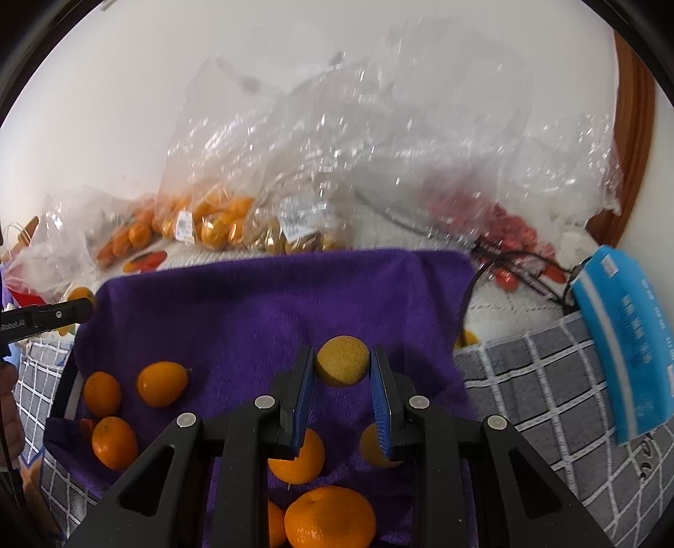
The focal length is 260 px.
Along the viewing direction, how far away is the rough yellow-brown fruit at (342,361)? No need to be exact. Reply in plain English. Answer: It's 11 cm away.
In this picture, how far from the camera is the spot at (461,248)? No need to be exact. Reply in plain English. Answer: I'd estimate 20 cm.
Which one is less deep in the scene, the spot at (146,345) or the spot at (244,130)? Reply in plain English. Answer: The spot at (146,345) sits closer.
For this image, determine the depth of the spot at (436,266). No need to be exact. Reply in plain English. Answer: Close to 20 cm.
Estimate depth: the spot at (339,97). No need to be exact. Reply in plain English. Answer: 18 cm, roughly.
